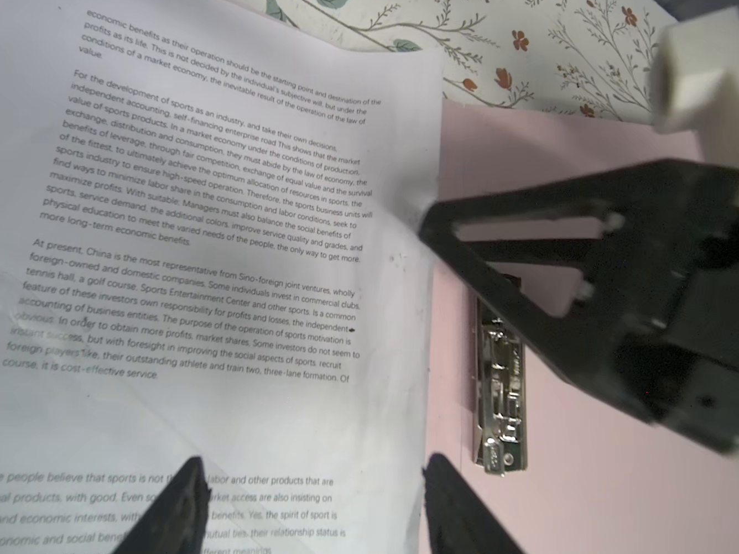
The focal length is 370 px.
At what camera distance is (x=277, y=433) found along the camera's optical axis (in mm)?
165

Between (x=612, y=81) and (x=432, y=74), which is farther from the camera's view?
(x=612, y=81)

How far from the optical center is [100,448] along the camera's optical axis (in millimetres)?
134

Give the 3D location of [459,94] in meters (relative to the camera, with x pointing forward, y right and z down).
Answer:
(0.253, 0.057, -0.113)

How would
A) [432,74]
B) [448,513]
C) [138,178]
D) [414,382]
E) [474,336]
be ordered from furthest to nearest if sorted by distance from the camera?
[432,74]
[474,336]
[414,382]
[138,178]
[448,513]

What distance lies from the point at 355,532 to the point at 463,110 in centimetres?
23.3

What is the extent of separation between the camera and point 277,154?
0.187m

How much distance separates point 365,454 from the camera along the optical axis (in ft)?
0.598

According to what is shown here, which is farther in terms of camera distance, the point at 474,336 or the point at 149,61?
the point at 474,336

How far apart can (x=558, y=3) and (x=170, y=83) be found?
1.024ft

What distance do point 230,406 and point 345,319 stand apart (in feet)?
0.216

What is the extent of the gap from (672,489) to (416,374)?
0.199 metres

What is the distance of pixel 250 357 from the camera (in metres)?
0.165

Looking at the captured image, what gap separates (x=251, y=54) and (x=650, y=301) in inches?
7.75

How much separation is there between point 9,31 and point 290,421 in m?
0.205

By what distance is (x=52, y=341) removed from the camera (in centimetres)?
13.1

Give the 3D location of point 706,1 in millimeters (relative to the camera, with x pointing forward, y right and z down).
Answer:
(422, 334, -260)

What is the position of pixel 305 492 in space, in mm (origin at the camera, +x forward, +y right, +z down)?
(167, -30, 90)

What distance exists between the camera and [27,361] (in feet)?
0.415

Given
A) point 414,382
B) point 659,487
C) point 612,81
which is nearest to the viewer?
point 414,382

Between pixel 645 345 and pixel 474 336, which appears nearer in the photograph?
pixel 645 345

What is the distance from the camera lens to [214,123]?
17.4cm

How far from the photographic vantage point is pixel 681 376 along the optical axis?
4.51 inches
